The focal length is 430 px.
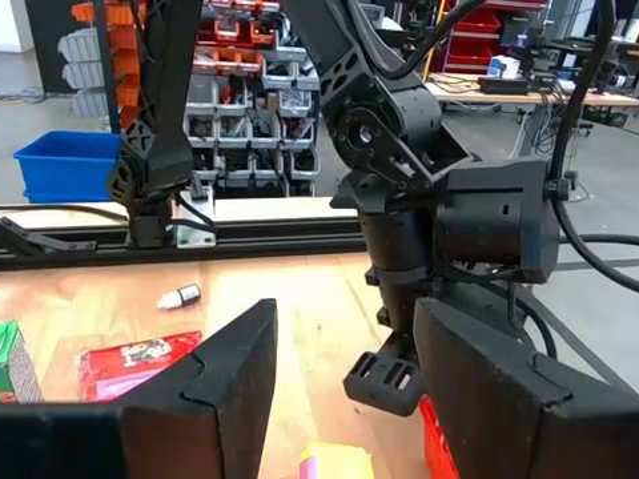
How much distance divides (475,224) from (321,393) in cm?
21.6

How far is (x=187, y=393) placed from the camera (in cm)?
6.0

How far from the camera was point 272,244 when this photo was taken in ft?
1.893

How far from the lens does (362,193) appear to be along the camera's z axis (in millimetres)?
306

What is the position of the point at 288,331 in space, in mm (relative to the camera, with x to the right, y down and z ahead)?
(-34, 99, 459)

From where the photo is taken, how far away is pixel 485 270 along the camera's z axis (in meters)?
0.284

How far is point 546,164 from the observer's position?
0.830 ft

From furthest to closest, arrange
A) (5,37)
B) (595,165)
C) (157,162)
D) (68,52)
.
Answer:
(5,37) → (595,165) → (68,52) → (157,162)

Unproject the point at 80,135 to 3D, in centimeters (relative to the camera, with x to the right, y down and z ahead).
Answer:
(-124.4, -54.3, 218.1)

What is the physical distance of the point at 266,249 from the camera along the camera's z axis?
1.895 feet

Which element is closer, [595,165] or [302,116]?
[302,116]

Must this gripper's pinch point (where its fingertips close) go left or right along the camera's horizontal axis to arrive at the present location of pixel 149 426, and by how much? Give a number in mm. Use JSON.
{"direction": "left", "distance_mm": 22}

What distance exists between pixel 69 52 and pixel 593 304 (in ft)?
9.210

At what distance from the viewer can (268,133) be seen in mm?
2114

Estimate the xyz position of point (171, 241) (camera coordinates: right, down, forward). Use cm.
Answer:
(-19.3, 0.3, 55.0)

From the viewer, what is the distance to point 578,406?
5.7cm

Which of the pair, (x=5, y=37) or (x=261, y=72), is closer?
(x=261, y=72)

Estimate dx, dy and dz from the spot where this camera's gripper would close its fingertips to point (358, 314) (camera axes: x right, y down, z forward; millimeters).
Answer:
(38, 67, 385)

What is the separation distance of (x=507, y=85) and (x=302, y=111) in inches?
43.65

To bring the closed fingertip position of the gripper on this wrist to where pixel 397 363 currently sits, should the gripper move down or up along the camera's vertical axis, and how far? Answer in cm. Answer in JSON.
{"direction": "down", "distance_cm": 7.6}

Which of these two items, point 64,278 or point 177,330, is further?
point 64,278

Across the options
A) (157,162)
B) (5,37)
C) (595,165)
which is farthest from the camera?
(5,37)

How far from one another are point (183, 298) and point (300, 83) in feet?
5.587

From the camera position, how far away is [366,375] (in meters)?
0.326

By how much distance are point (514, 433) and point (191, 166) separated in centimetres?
50.9

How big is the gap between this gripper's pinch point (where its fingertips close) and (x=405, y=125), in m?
0.199

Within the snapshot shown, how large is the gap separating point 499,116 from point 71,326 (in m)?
5.002
